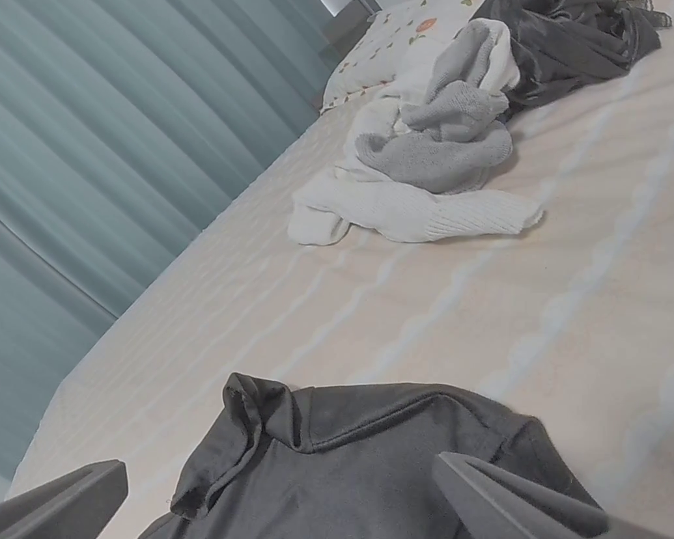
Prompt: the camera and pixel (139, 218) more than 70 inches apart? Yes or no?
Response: No

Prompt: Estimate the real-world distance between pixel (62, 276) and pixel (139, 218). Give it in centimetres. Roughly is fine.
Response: Approx. 47 centimetres

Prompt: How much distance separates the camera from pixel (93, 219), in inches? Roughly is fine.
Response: Approx. 48 inches

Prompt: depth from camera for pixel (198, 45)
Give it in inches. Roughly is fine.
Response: Approx. 47 inches

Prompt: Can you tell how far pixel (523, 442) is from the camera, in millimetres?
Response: Approx. 146 millimetres

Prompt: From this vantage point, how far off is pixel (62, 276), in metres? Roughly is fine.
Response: Approx. 1.22 metres

